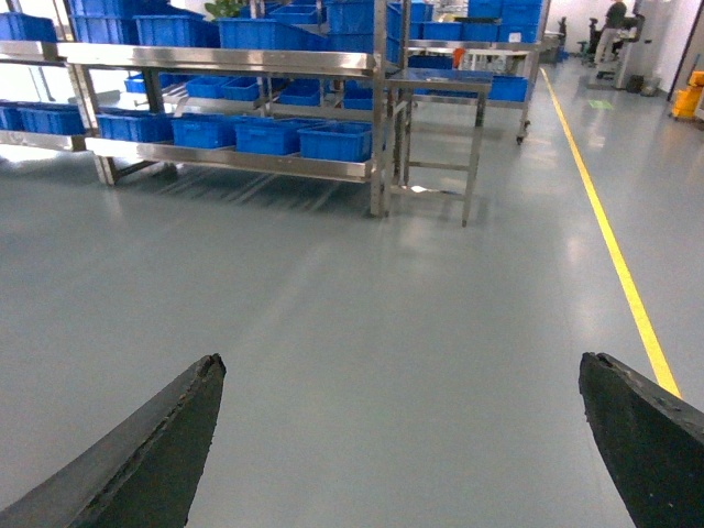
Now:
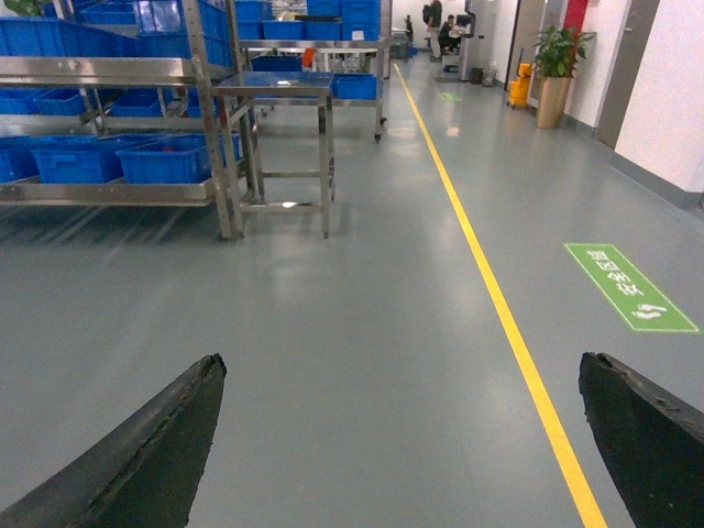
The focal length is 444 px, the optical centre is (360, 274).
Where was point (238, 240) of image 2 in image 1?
[382, 218]
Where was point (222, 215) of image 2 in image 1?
[374, 193]
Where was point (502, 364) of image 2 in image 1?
[633, 361]
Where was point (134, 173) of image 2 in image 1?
[309, 149]
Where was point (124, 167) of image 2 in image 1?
[302, 144]
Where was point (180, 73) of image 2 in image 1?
[364, 65]
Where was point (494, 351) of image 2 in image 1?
[626, 348]
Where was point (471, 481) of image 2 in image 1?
[591, 450]
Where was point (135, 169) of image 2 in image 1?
[311, 146]
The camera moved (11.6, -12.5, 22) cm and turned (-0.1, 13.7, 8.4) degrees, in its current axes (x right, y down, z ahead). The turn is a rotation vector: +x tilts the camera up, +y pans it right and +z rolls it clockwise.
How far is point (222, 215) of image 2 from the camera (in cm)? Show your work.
Match in image 1: (374, 193)
Lens distortion: small
With the camera's turn undone = (374, 193) rotated by (0.1, -13.7, -8.4) degrees = (254, 197)
Disparity in x = 254 - 222 = 32 px
Pixels from centre = 254 - 360 = -106 px
Depth = (focal length × move right - pixels from centre × move ahead) / disparity = (444 × 11.6 - (-106) × 22) / 32 = (5150.4 - (-2332)) / 32 = 7482.4 / 32 = 233.8 cm
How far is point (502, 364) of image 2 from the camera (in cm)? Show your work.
Match in image 1: (633, 361)
Lens distortion: small
With the camera's turn undone = (633, 361) rotated by (0.1, -13.7, -8.4) degrees = (512, 322)
Disparity in y = 322 - 364 = -42 px
Pixels from centre = 322 - 274 = 48 px
Depth = (focal length × move down - pixels from centre × move ahead) / disparity = (444 × (-12.5) - 48 × 22) / (-42) = (-5550 - 1056) / (-42) = -6606 / (-42) = 157.3 cm
